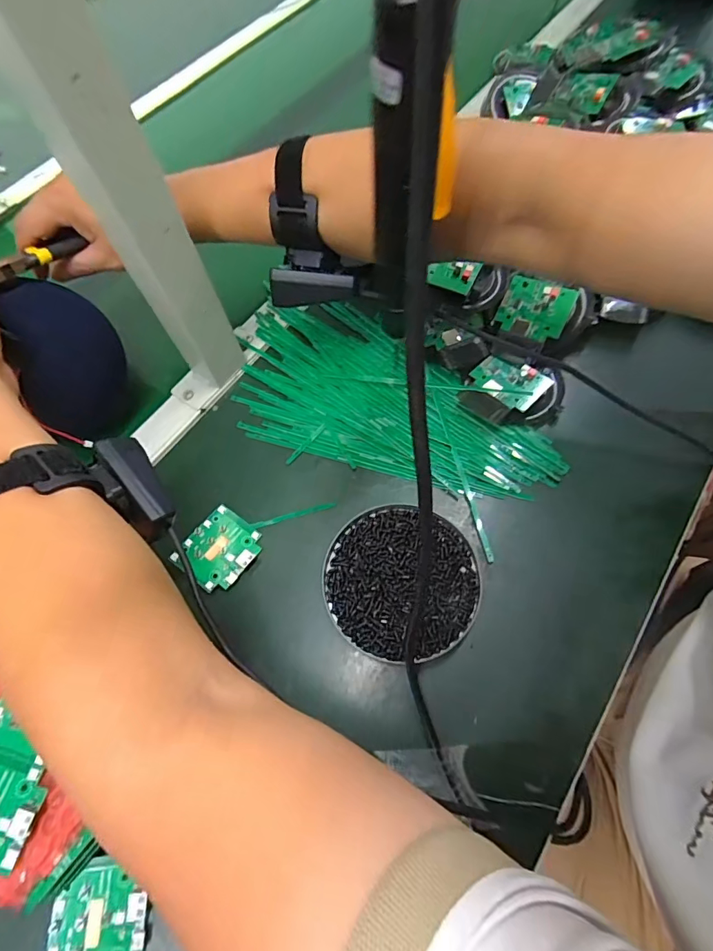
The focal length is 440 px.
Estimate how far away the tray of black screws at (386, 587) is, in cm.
32.8
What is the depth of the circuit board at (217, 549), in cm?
35.3
